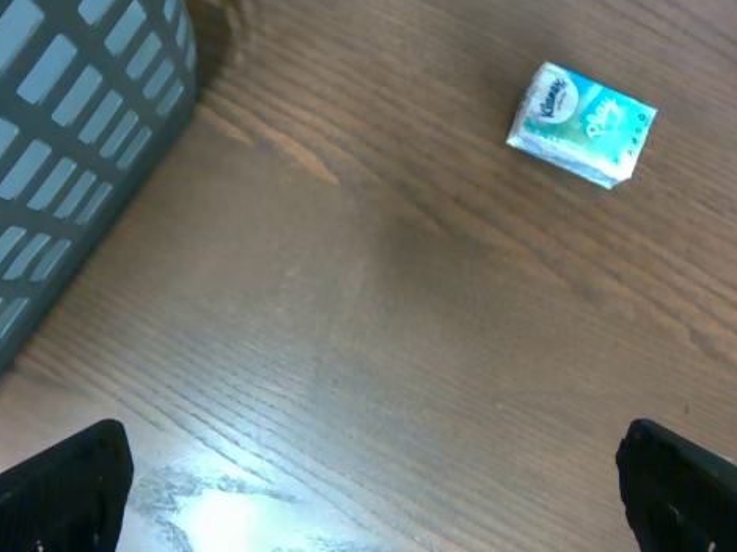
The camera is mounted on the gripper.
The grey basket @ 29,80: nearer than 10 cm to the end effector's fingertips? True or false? false
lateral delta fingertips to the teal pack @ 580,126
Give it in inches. right 5.0 in
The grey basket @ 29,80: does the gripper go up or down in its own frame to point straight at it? up
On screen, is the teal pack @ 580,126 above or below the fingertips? above
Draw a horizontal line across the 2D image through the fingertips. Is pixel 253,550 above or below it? below
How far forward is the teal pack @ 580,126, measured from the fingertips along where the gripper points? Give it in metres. 0.243 m
